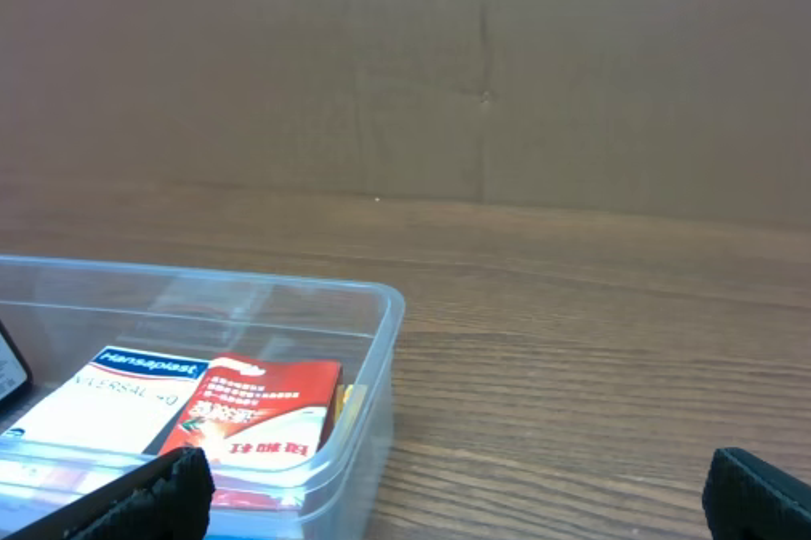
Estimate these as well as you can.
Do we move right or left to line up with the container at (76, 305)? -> Left for the container.
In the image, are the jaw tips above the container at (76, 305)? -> No.
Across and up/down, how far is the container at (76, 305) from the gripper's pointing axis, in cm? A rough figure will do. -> Move 24 centimetres to the left and 8 centimetres down.
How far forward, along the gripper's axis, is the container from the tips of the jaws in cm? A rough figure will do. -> Around 22 centimetres to go.
